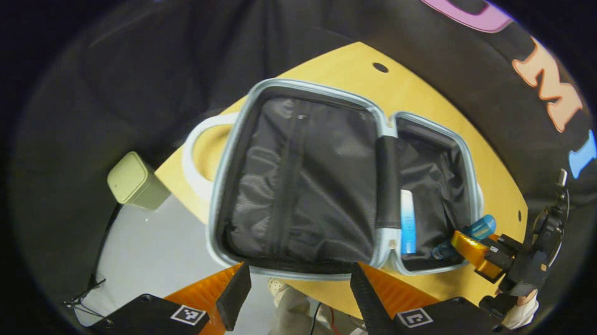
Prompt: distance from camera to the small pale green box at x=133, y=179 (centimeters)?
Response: 64.1 cm.

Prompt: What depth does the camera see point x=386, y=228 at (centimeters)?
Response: 25.1 cm.

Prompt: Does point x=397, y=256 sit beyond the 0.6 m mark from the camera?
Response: No.

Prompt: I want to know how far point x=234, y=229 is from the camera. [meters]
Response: 0.249 m.

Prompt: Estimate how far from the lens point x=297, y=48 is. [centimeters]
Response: 73.6 cm.

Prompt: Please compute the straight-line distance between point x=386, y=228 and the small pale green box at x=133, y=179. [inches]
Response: 36.4 in.

